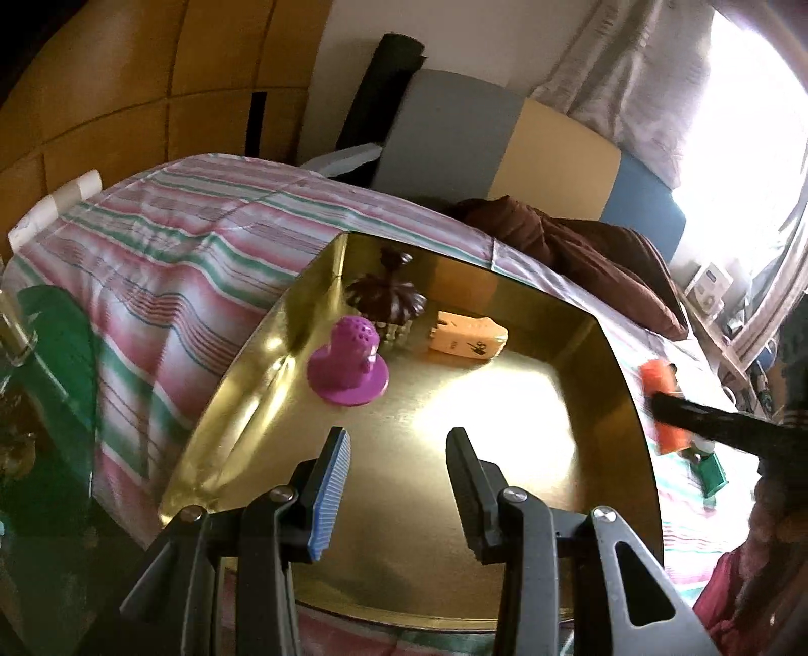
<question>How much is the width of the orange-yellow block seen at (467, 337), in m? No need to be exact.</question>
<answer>~0.04m</answer>
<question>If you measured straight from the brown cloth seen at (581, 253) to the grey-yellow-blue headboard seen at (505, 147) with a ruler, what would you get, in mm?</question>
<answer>~565mm</answer>
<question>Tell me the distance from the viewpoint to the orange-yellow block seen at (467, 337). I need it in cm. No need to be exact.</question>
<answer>~24cm</answer>
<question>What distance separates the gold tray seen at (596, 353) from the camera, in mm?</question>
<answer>~265mm</answer>
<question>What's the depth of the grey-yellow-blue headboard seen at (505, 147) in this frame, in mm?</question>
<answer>~780mm</answer>
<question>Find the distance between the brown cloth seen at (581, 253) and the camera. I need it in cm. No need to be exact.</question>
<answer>~47cm</answer>
